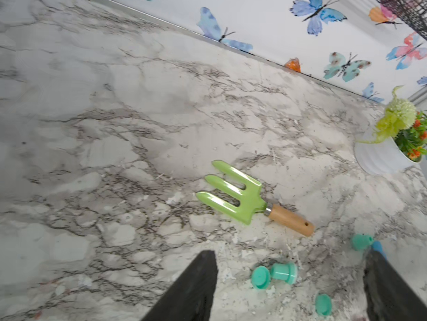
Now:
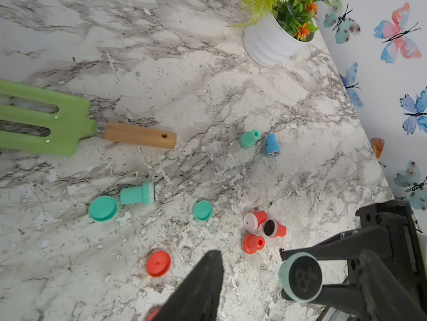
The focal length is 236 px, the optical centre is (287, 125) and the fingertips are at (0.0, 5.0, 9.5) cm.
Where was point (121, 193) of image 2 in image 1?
[274, 267]
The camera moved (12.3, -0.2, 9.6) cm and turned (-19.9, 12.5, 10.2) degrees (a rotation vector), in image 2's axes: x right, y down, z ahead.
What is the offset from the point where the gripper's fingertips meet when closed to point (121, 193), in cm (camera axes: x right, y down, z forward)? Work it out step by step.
In image 1: (274, 267)
Lens distortion: small
Without the rotation = (274, 267) rotated by (19.9, -12.5, -10.2) degrees = (242, 178)
Shift in x = 242 - 121 = 121 px
Pixels from centre = 242 - 287 = -45 px
Depth = (focal length × move right - pixels from centre × move ahead) / shift = (236 × 12.3 - (-45) × 9.6) / 121 = (2902.8 - (-432)) / 121 = 3334.8 / 121 = 27.6 cm
Right of the camera ≈ -19.5 cm
Down from the camera ≈ 7.4 cm
From the fingertips = (right, down, depth) - fingertips = (-19.5, 7.4, 27.6) - (0.0, 5.0, 9.5) = (-19.5, 2.4, 18.1) cm
Between the fingers? no
